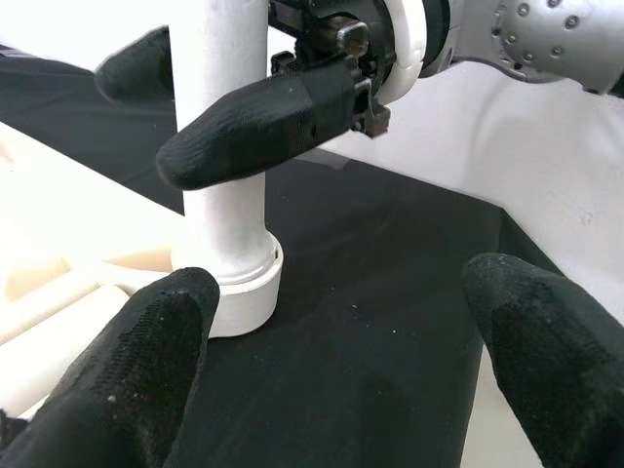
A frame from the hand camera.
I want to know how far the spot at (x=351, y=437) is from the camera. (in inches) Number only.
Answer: 8.9
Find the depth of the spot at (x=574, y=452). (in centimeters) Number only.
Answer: 6.3
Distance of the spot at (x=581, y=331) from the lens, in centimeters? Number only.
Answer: 6.5
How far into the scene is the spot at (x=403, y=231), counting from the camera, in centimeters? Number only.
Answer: 39.3
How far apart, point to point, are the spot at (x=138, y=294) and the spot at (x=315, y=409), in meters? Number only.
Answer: 0.184
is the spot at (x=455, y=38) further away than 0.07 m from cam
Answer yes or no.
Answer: yes
